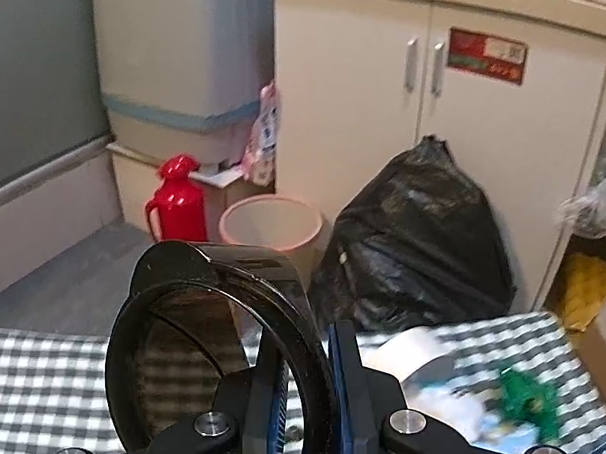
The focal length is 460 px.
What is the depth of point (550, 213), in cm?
80.6
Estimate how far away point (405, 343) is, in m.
0.30
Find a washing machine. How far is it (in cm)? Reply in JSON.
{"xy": [193, 3], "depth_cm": 90.5}
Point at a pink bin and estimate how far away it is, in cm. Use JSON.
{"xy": [268, 228], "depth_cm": 113.8}
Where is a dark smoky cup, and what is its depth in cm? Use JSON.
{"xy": [187, 364], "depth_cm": 11.7}
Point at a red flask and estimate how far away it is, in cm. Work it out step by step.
Position in the image: (171, 195)
Opposite edges: (147, 202), (204, 197)
Size in the image = √((204 − 147)² + (202 − 197)²) = 57 px
Actual size ≈ 13.7 cm
Distance = focal length × actual size / size in the image = 460 × 13.7 / 57 = 110.6 cm
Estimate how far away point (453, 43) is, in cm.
76.8
